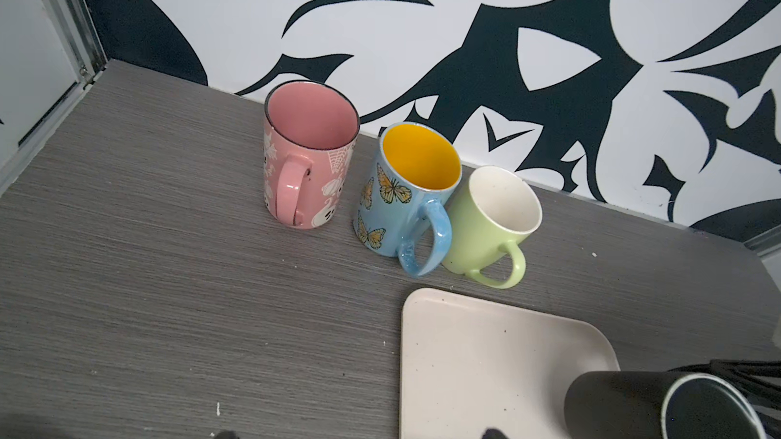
If this photo were flipped top to bottom, would the pink ghost-print mug @ 310,117 appear to the left or right of the black mug @ 659,419?
left
Does nudging the black mug @ 659,419 on its right side, as the camera sees it, move it farther or closer, relative to the green mug @ 484,226?
closer
Which way would a fan aimed from the green mug @ 484,226 at the pink ghost-print mug @ 310,117 push the air, left or right as seen by the camera?
left
